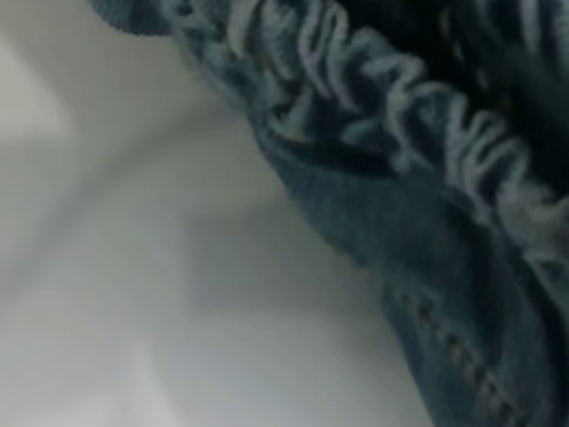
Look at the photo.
Input: how far away is pixel (286, 420) from pixel (329, 415)
Use centimetres.
Output: ~1.1 centimetres.
Input: What distance separates pixel (175, 336) from the camera (centimetres)?
Output: ~22.6 centimetres.
Input: If you stretched a string from pixel (99, 289) straight to pixel (175, 336), how long would it be (centimetres)?
Output: ~1.9 centimetres.
Input: How far does the camera sit from pixel (205, 420) (centimetres)?
Output: ~23.1 centimetres.
Input: What is the depth value of pixel (70, 241) (centimetres)?
Output: ~21.4 centimetres.
